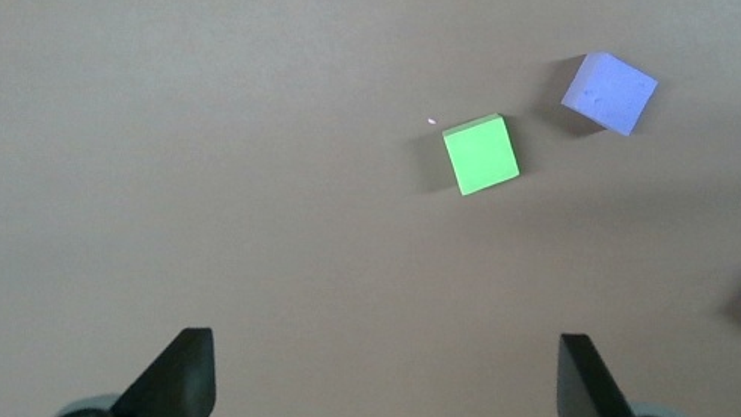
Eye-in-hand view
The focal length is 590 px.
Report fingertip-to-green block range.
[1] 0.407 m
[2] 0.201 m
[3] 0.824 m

[1] 0.407 m

